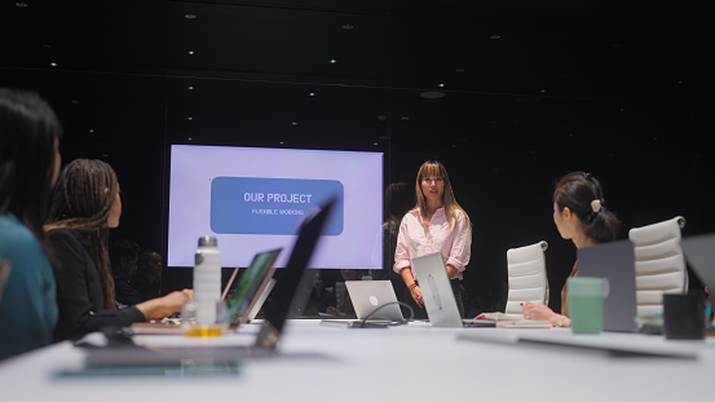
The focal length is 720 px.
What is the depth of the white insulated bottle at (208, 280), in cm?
185.6
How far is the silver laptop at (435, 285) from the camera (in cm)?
267.0
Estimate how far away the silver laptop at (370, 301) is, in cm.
308.4
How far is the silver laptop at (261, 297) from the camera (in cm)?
330.9
